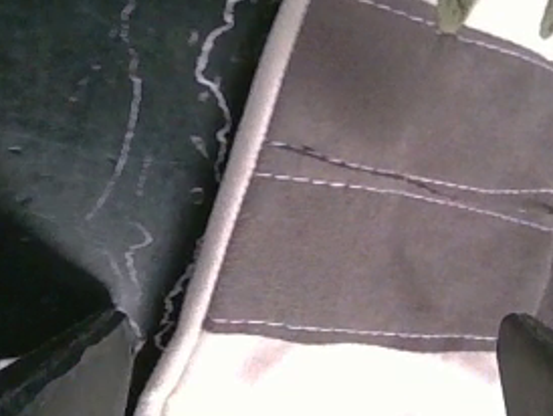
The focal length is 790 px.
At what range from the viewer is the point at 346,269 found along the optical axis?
0.17m

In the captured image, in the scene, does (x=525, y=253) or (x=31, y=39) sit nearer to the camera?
(x=31, y=39)

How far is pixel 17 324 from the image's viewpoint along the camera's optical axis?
0.14 metres

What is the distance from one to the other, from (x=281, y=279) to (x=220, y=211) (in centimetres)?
2.0

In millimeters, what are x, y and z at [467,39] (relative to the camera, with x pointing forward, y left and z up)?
(164, -40, 35)

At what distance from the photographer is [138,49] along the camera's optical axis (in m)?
0.13

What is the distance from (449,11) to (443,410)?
0.338ft

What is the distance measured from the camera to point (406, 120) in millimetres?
163

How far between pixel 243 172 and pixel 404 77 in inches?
1.54

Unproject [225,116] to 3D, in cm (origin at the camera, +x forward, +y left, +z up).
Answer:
(14.9, 0.9, 1.7)

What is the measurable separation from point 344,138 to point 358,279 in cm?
3.2

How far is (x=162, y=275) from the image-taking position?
15.5 centimetres

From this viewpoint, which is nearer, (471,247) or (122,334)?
(122,334)

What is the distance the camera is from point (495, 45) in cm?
17.0

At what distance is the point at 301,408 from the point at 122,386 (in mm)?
47

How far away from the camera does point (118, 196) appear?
14.2 cm

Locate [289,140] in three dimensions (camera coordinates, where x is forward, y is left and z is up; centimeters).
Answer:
(15.0, -0.3, 1.3)

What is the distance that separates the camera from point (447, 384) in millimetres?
198

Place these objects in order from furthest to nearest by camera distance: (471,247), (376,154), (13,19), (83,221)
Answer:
(471,247) → (376,154) → (83,221) → (13,19)

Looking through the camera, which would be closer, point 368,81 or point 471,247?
point 368,81

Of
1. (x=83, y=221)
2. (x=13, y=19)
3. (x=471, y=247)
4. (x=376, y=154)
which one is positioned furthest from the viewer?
(x=471, y=247)

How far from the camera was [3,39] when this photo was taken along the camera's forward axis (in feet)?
0.40

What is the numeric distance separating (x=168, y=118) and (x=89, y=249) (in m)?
0.03
